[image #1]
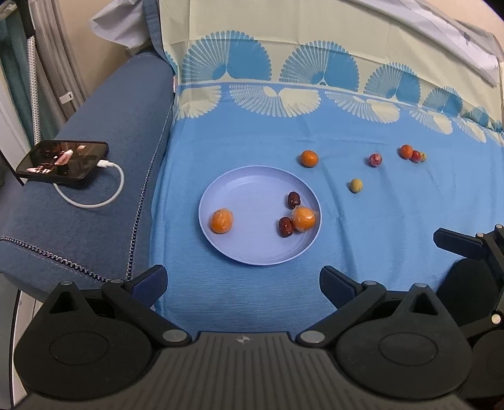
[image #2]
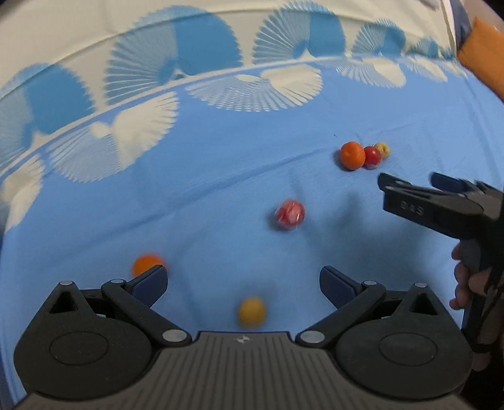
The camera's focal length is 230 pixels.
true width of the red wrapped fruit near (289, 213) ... 2.8cm
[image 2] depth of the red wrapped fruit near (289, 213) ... 23.4cm
